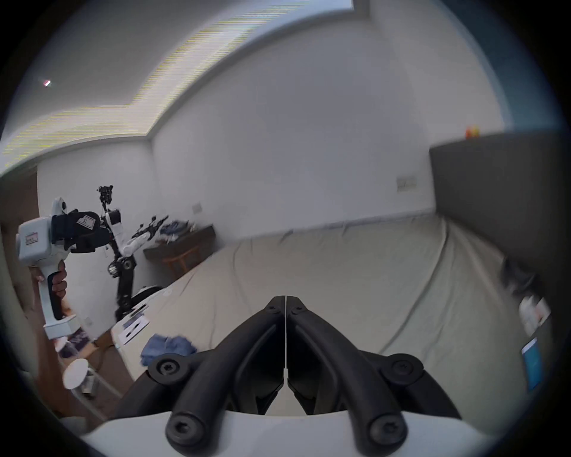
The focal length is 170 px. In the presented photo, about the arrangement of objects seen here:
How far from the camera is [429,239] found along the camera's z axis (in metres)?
0.781

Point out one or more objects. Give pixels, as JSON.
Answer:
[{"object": "crumpled blue garment", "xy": [169, 347]}]

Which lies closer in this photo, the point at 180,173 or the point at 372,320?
the point at 372,320

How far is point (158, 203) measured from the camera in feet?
6.848

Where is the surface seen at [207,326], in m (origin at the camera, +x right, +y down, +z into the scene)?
(-0.337, 0.420, 0.602)

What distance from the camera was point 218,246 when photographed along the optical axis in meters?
1.926

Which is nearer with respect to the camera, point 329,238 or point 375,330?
point 375,330

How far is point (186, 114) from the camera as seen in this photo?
155.8 cm

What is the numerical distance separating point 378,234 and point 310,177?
703 millimetres

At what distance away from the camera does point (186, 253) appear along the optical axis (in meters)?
1.524

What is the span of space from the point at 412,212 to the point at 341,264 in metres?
0.854

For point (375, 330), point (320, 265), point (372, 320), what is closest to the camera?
point (375, 330)

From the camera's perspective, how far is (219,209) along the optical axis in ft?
5.790

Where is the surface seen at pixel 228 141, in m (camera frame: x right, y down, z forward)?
(-0.569, -0.880, 1.492)

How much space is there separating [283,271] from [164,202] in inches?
88.45

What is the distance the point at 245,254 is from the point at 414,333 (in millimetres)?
1319

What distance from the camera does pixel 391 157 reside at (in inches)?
42.35

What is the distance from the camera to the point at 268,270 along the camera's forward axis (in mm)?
1035
